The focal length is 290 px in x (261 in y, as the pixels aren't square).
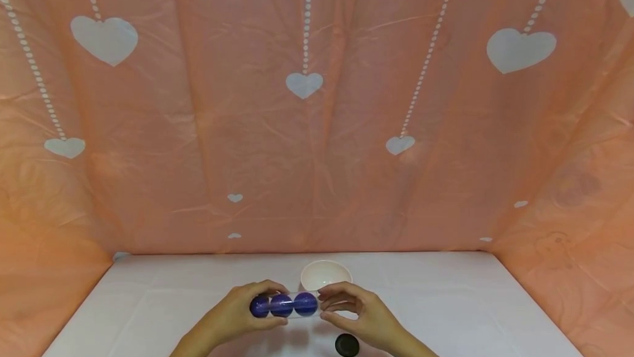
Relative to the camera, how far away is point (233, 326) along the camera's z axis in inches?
17.80

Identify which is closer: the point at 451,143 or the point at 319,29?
the point at 319,29

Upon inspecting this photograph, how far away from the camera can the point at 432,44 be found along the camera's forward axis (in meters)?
0.47

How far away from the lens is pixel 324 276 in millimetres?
649

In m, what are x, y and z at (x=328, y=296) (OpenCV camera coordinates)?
(0.020, 0.237, 0.536)

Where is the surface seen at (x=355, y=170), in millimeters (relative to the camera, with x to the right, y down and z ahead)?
(77, -18, 600)

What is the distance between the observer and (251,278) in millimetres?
712

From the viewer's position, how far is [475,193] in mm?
670

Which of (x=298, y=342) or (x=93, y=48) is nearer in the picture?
(x=93, y=48)

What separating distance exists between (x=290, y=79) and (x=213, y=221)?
1.292 feet

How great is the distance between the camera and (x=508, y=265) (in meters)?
0.79

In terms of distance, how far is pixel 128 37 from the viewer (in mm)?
384

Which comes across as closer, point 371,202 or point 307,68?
point 307,68

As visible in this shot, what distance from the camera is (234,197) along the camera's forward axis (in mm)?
602

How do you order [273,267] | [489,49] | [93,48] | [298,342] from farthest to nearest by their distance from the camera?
[273,267] > [298,342] > [489,49] > [93,48]

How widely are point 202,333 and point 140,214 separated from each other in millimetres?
326

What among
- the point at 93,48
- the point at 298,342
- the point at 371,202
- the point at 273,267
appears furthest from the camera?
the point at 273,267

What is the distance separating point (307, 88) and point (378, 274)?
20.56 inches

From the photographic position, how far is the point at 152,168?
1.741 feet

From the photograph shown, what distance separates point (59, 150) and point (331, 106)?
0.48 m

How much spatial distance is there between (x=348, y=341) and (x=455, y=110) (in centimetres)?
51.8

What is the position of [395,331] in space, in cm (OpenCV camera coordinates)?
(12.1, 26.3, 46.7)

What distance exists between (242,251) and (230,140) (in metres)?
0.38
